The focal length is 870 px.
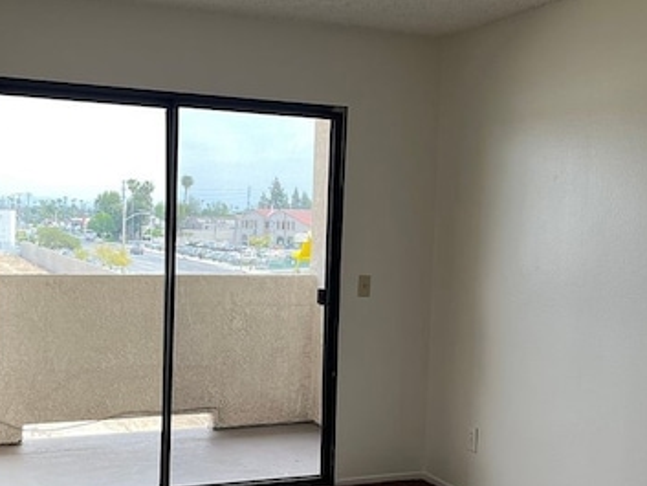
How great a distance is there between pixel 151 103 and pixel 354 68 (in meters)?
1.09

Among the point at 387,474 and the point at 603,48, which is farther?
the point at 387,474

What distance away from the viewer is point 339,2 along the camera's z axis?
13.3ft

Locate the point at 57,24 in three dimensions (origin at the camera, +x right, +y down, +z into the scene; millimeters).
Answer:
(-1207, -989, 3940)

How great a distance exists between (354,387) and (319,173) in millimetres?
1150

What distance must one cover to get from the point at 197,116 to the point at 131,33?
0.50 metres

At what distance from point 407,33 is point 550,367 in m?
1.89

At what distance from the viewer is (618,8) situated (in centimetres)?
367

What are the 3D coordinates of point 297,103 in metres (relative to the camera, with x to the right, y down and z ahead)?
(-0.13, -0.71, 4.47)

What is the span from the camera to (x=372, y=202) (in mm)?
4634

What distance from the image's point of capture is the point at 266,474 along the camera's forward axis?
14.9ft

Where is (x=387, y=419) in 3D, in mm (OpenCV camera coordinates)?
(346, 955, 4740)

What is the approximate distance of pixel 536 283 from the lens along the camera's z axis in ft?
13.3

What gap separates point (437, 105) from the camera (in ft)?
15.7

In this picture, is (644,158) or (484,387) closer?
(644,158)

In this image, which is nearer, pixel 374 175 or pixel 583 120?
pixel 583 120

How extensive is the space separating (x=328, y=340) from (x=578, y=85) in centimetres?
177

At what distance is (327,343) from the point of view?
15.2ft

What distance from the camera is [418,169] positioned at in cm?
475

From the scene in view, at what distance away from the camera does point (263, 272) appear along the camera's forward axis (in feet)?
14.8

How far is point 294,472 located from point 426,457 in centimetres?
76
